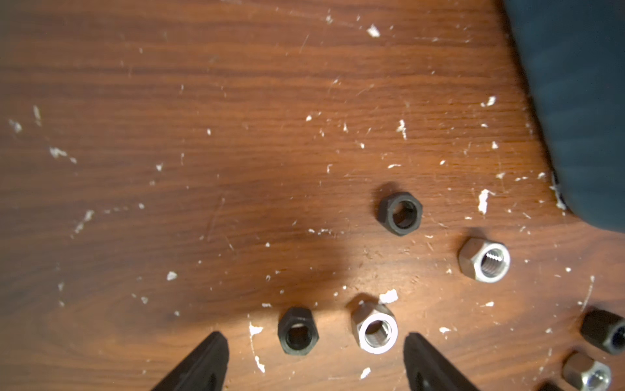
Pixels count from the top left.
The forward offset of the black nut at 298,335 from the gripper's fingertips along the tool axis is 0.02 m.
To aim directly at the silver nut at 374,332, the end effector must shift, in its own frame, down.
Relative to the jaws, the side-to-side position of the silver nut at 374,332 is 0.04 m to the right.
